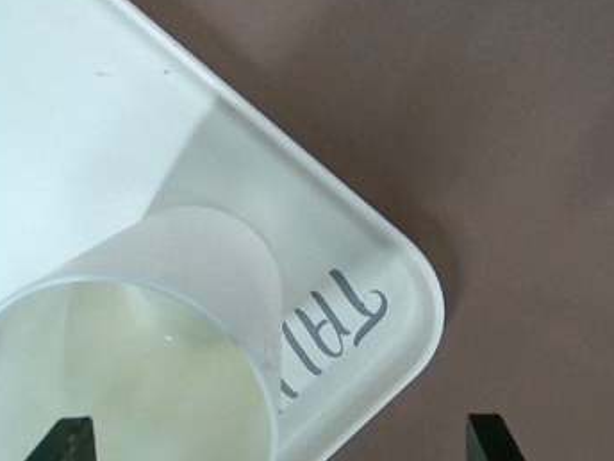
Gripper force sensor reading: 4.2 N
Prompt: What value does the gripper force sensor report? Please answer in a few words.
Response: 4.2 N

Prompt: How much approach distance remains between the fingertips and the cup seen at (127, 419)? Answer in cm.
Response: 3.8 cm along the approach axis.

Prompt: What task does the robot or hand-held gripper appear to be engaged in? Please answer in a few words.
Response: Handling a white cup

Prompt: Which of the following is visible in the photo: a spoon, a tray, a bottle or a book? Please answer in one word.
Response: Tray

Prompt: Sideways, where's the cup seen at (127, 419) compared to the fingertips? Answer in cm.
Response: Just about 4.7 cm to the left.

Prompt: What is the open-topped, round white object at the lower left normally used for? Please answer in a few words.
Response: Holding drinks

